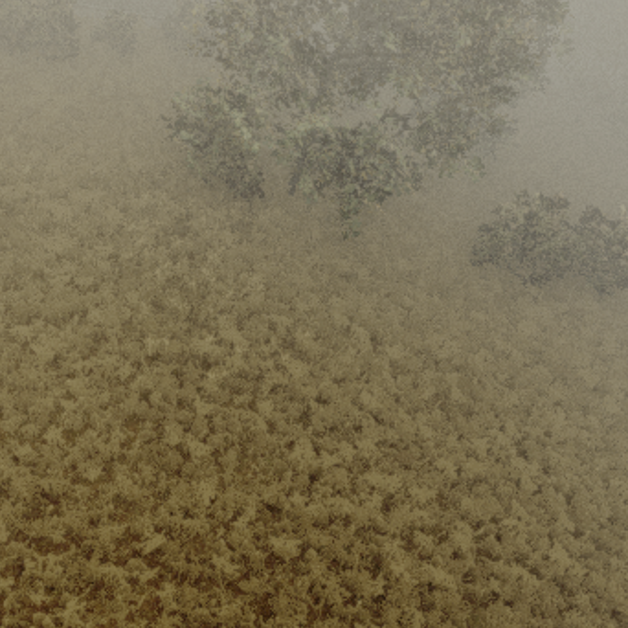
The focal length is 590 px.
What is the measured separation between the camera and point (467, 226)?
91.5 feet

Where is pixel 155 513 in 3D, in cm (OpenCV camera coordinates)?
(-324, 406, 1141)

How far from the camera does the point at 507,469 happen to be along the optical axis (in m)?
15.7

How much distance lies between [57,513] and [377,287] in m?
13.5

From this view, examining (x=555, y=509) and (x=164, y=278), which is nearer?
(x=555, y=509)

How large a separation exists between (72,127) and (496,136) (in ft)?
70.4

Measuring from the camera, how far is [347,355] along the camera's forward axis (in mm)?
17290

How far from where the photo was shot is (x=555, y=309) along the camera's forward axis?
2441 cm

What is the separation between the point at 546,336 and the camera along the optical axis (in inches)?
886

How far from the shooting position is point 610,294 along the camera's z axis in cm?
2675

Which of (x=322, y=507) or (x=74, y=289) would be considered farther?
(x=74, y=289)

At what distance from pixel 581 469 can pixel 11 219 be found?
17.6 meters

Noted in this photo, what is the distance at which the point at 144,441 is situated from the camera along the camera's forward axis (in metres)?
12.7

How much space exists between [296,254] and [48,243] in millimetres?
8421

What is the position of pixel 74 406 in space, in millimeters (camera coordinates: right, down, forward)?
(-5358, 2088, 12523)

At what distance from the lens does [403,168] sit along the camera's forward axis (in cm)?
2325

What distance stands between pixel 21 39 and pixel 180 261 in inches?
614

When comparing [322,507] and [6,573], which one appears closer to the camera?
[6,573]

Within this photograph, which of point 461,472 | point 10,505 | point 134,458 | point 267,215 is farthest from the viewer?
point 267,215

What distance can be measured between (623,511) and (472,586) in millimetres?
5768

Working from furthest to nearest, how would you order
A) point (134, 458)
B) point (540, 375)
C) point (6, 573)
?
point (540, 375) → point (134, 458) → point (6, 573)

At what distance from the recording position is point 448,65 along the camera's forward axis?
18641mm
